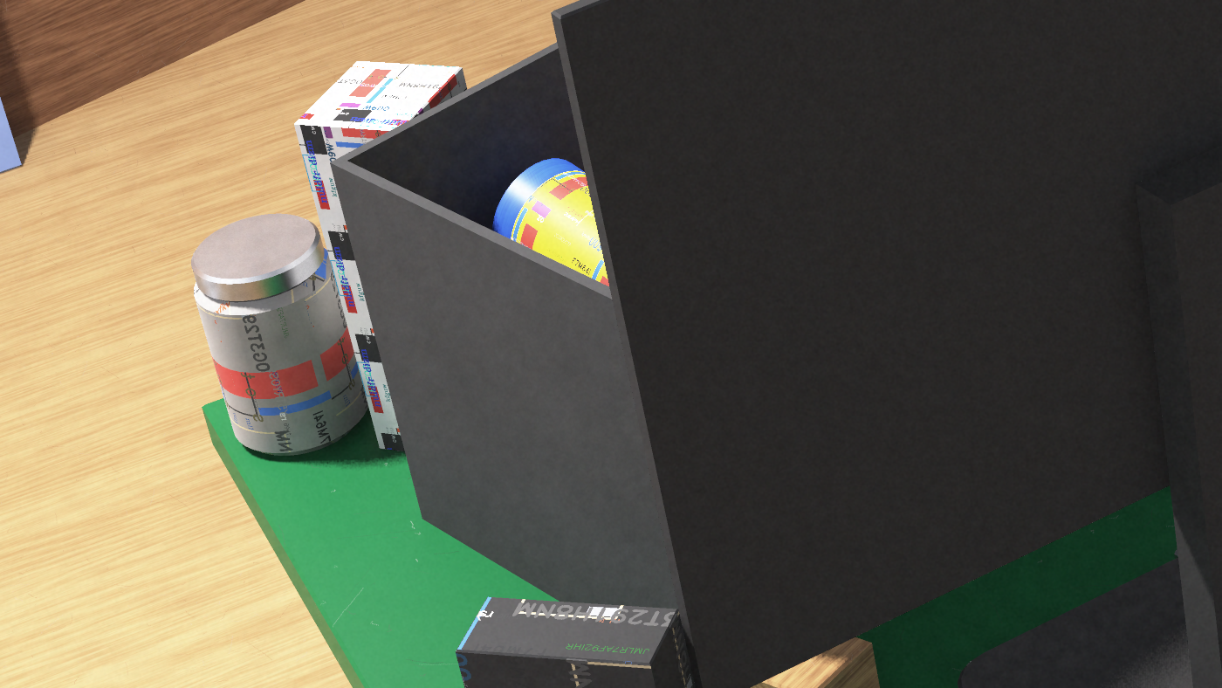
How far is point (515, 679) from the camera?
1374mm

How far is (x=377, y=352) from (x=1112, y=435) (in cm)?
50.2

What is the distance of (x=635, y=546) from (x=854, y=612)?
0.21 meters

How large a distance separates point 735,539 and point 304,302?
505 mm

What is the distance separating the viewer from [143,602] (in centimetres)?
317.6

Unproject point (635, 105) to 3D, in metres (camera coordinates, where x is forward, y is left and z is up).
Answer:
(1.246, -0.009, 0.090)

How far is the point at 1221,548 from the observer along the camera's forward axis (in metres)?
1.45

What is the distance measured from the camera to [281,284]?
1789 mm

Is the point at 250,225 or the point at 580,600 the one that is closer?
the point at 580,600

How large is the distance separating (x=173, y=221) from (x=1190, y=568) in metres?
2.49

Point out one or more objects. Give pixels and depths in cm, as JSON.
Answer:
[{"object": "jar", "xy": [278, 334], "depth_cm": 179.9}]

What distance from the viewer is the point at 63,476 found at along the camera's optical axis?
339.7cm

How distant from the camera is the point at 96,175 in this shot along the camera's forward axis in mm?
3960

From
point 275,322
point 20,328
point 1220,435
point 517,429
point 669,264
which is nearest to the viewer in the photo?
point 669,264

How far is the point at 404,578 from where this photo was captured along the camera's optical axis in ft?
5.66

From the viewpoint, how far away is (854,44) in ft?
4.21

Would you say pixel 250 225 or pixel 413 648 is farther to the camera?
pixel 250 225

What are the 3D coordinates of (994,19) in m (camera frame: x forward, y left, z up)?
(1.309, -0.152, 0.128)
